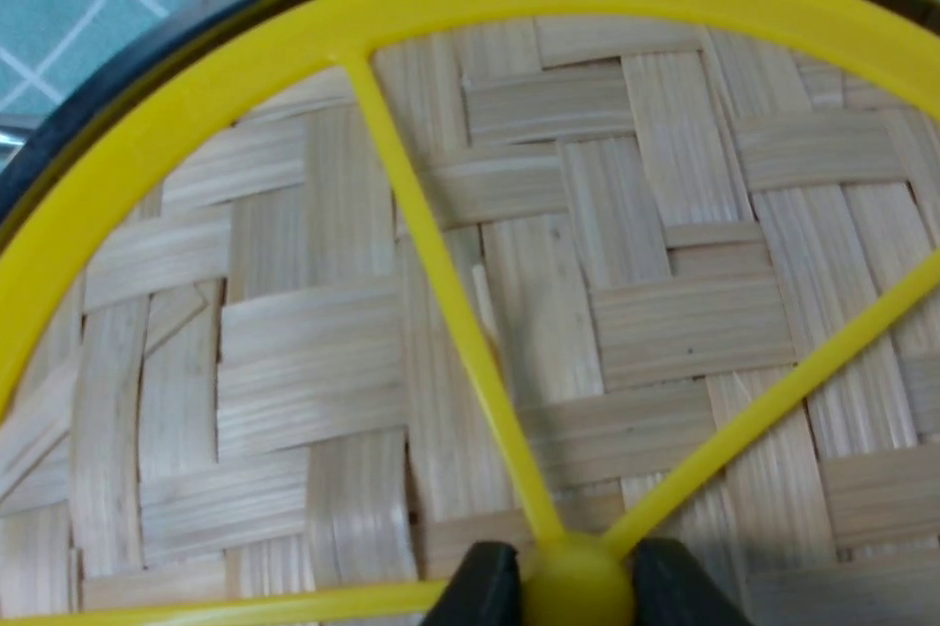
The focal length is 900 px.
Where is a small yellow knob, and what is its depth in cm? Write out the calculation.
Location: (580, 602)
Edge pixels: (523, 598), (633, 598)
Apparent span = 633 - 523 = 110 px
Physical span ≈ 1.3 cm
Distance from the camera = focal length · physical span / apparent span = 900 · 1.3 / 110 = 10.6 cm
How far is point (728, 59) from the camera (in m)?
0.156
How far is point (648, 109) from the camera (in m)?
0.153
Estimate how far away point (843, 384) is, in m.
0.135
